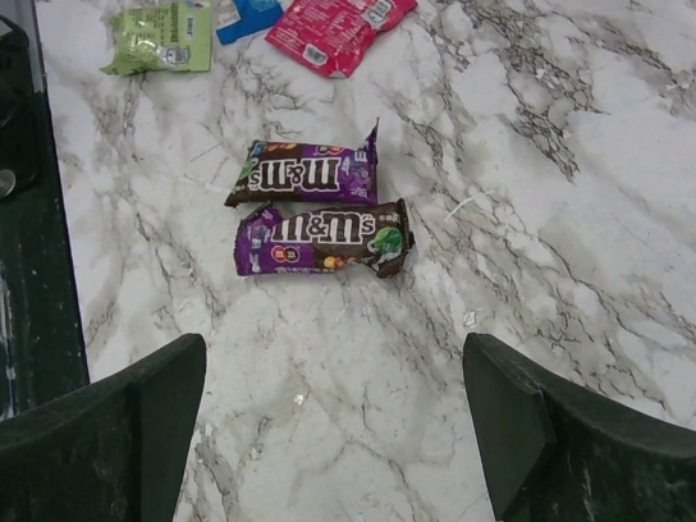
[request] What's the 3D distance the point at (433, 67) to the point at (609, 379)? Roughly is fine.
[reply] Looks like 26cm.
[request] Estimate depth: the point at (433, 67). Roughly is fine.
[reply] 40cm.
[request] Please tell me the depth of the point at (651, 41) as seen from the camera. Roughly is fine.
[reply] 36cm, roughly.
